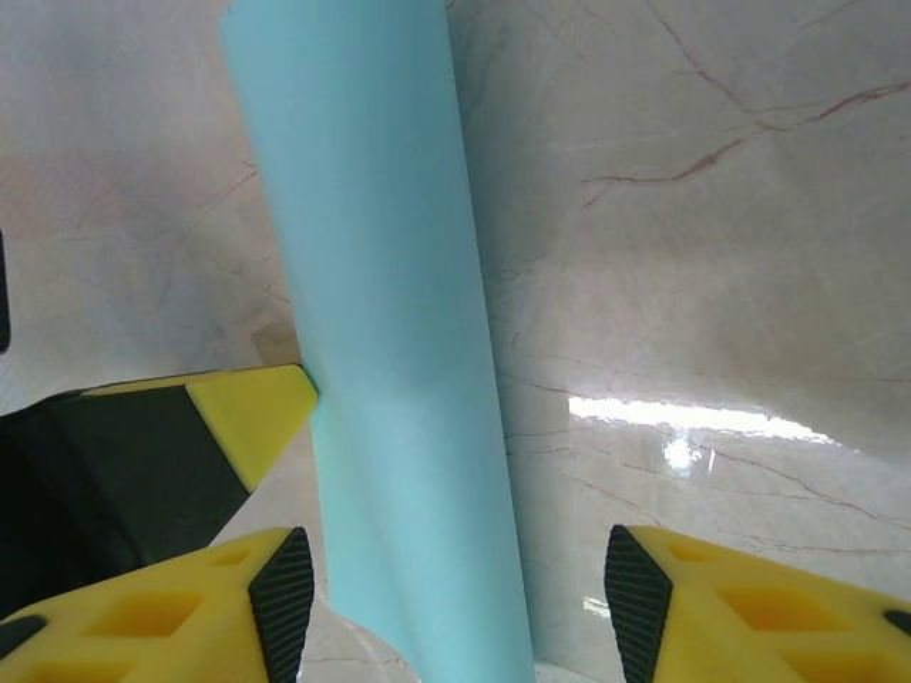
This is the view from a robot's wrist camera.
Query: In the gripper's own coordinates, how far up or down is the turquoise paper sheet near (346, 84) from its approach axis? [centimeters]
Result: up by 7 centimetres
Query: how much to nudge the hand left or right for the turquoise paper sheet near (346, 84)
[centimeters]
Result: left by 2 centimetres
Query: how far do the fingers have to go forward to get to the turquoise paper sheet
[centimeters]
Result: ~5 centimetres
